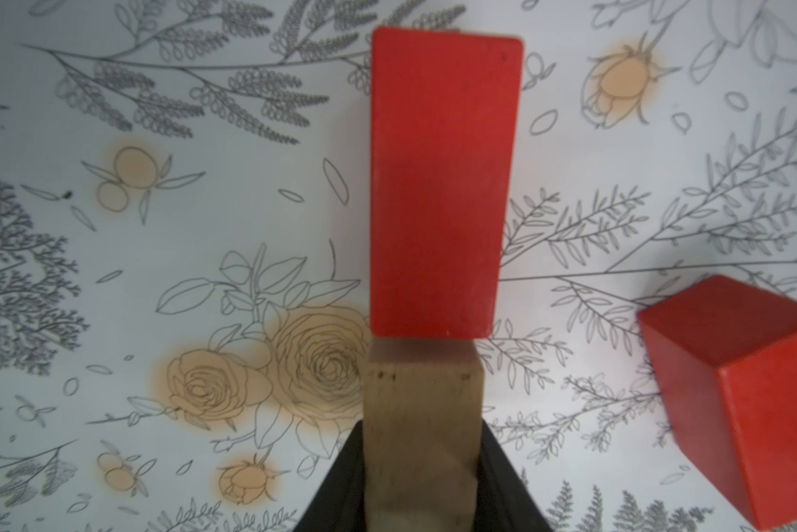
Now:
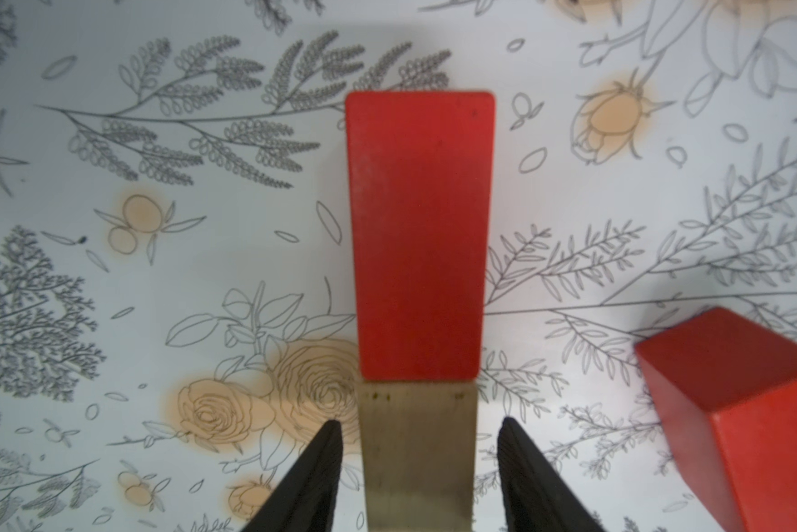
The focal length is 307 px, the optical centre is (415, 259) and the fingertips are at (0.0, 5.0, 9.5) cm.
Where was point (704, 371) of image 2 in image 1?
[708, 332]
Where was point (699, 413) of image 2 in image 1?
[705, 371]
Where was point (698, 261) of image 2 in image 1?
[699, 228]
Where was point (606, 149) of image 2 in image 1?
[615, 113]
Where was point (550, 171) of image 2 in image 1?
[560, 134]
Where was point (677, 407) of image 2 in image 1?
[680, 372]
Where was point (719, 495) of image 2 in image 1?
[721, 456]
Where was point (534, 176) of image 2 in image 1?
[544, 138]
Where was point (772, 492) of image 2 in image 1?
[773, 448]
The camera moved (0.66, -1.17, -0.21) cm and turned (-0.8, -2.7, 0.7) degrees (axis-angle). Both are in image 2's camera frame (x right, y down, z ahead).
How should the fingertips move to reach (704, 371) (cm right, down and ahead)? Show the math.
Same point in image 1: (708, 332)
Lens distortion: small
Corrected for the turn = (708, 332) rotated by (0.8, 2.7, -0.7) degrees = (737, 327)
Parallax in y = 327 - 371 = -44 px
Pixels from centre = 327 - 259 = 68 px
Depth = (focal length · move down - pixels from centre · move ahead) / parallax = (307 · (-1.17) - 68 · (-0.21)) / (-44) = (-359.19 - (-14.28)) / (-44) = -344.91 / (-44) = 7.8 cm
Right of the camera ≈ 7.4 cm
Down from the camera ≈ 2.7 cm
Offset = (right, down, depth) - fingertips = (7.4, 2.7, 7.8) - (0.0, 5.0, 9.5) = (7.4, -2.3, -1.7) cm
If I closed now, would that point be between the fingertips? no
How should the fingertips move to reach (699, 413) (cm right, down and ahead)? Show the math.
Same point in image 1: (705, 371)
Lens distortion: small
Corrected for the turn = (705, 371) rotated by (0.8, 2.7, -0.7) degrees = (733, 368)
Parallax in y = 368 - 413 = -45 px
Pixels from centre = 368 - 259 = 109 px
Depth = (focal length · move down - pixels from centre · move ahead) / parallax = (307 · (-1.17) - 109 · (-0.21)) / (-45) = (-359.19 - (-22.89)) / (-45) = -336.3 / (-45) = 7.5 cm
Right of the camera ≈ 6.9 cm
Down from the camera ≈ 3.5 cm
Offset = (right, down, depth) - fingertips = (6.9, 3.5, 7.5) - (0.0, 5.0, 9.5) = (6.9, -1.5, -2.0) cm
If I closed now, would that point be between the fingertips? no
